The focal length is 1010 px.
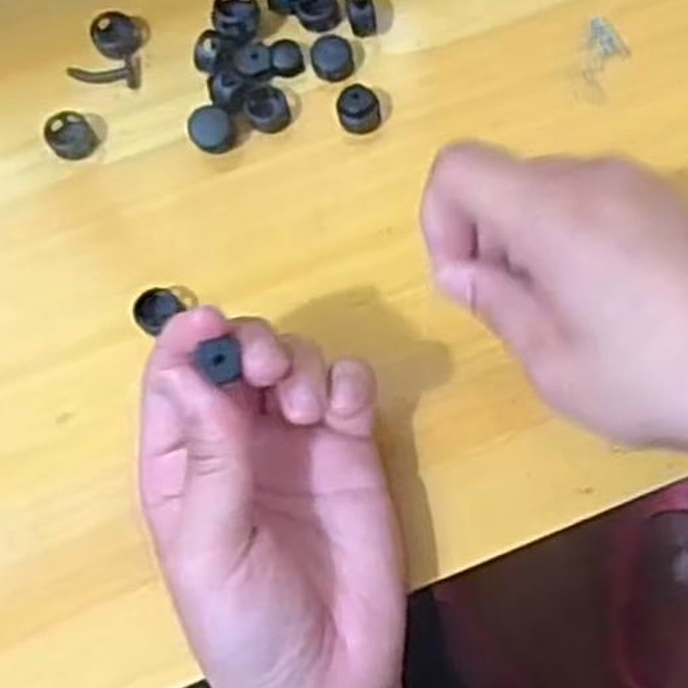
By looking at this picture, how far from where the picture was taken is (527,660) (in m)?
0.802

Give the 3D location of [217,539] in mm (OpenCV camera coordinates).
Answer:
(-36, 56, 298)

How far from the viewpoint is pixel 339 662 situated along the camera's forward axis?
313mm

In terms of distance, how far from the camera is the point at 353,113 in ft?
1.301

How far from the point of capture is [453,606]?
0.811 m

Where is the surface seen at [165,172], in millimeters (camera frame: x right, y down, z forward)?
(-69, -68, 412)

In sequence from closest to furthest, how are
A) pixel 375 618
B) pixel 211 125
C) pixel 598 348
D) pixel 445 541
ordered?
1. pixel 598 348
2. pixel 375 618
3. pixel 445 541
4. pixel 211 125

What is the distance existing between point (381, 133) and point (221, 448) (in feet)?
0.544

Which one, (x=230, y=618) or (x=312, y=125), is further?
(x=312, y=125)

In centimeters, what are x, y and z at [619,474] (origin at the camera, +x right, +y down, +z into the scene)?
(9.8, 4.7, 35.2)

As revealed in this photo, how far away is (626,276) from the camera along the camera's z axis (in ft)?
0.876

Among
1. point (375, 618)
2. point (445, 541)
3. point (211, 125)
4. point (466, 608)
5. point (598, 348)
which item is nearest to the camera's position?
point (598, 348)

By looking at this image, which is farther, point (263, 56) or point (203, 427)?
point (263, 56)

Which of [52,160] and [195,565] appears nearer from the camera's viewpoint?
[195,565]

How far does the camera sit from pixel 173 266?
39.8 centimetres

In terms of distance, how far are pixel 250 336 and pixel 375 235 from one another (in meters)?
0.108

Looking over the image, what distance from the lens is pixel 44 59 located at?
42.4 cm

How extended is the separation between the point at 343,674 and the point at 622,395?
0.401 ft

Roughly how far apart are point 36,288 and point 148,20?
4.66 inches

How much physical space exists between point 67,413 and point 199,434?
0.336 ft

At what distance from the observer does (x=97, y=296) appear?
39.9cm

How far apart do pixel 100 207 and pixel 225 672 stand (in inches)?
7.58

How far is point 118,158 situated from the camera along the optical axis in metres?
0.416
